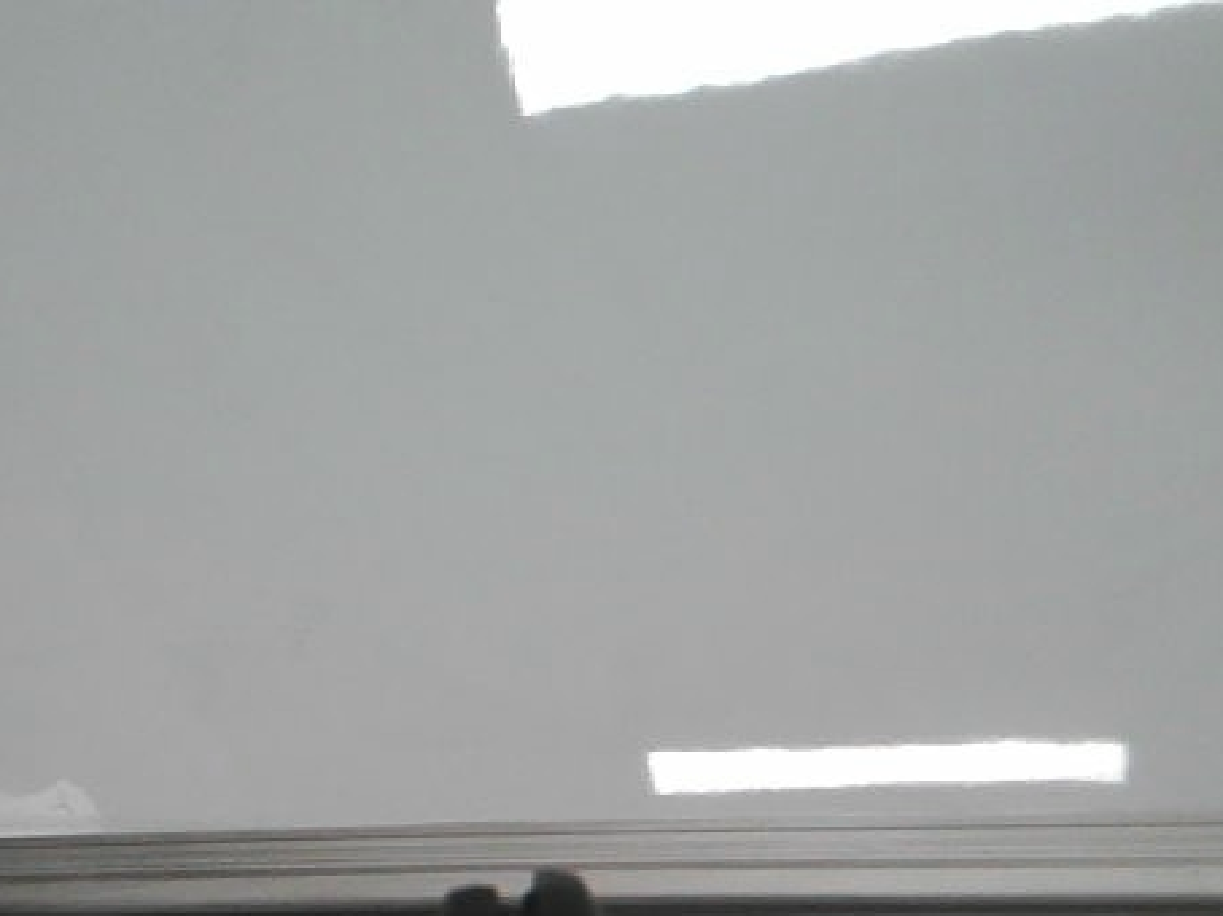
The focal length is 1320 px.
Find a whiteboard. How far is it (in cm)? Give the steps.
Position in the image: (321, 437)
Endpoints: (509, 60), (509, 820)
Size in pixels = 820 − 60 = 760 px
Real size ≈ 18.5 cm
Distance from the camera = focal length × real size / size in pixels = 1320 × 18.5 / 760 = 32.1 cm
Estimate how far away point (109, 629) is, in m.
0.329
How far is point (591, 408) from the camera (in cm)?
31.3
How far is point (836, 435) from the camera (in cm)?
30.1
